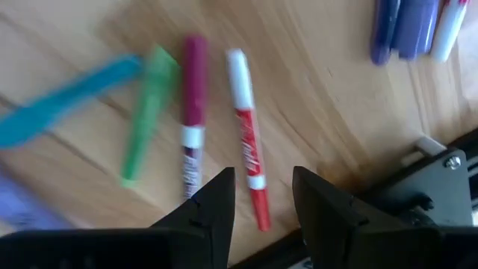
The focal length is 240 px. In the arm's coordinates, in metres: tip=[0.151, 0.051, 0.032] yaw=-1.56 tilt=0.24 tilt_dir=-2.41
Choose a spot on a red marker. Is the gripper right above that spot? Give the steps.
Red marker: at (248, 152)
Spot straight below the gripper: (248, 129)
Gap right in the image ≈ 0.001 m
Gap up in the image ≈ -0.019 m
Image right, in the arm's axes = (cos(yaw), sin(yaw)) = (cos(-1.56), sin(-1.56)) = (0.011, -1.000)
Image up, in the arm's axes = (-sin(yaw), cos(yaw)) = (1.000, 0.011)
Move = gap right · image right + gap up · image up = 0.001 · (0.011, -1.000) + (-0.019) · (1.000, 0.011) = (-0.019, -0.001) m
New position = tip + move = (0.151, 0.051) + (-0.019, -0.001) = (0.132, 0.050) m
Distance to move = √((-0.019)² + (-0.001)²) = 0.019 m
Lined up (within 0.02 m)? 0.019 < 0.02, so yes
